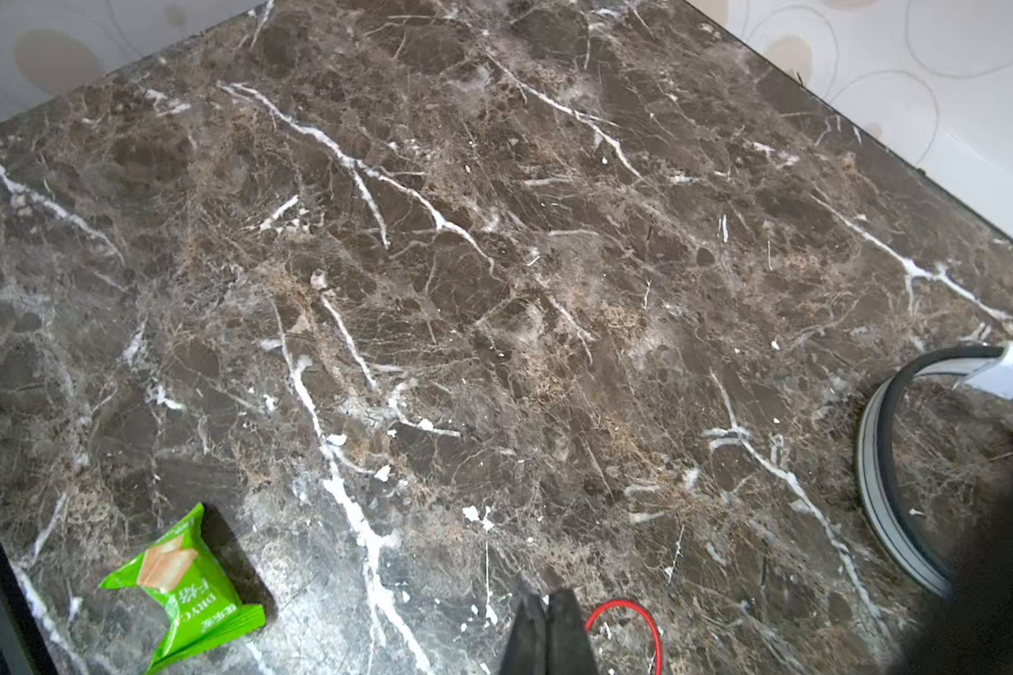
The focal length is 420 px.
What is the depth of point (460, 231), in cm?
34.3
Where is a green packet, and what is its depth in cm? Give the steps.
Pixel: (173, 570)
Opposite edges: (154, 544), (204, 652)
Apparent span = sqrt((204 - 154)^2 + (652 - 544)^2) = 119 px
True span ≈ 6.3 cm
Depth = focal length * true span / apparent span = 420 * 6.3 / 119 = 22.2 cm
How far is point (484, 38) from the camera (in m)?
0.42
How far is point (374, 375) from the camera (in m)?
0.30
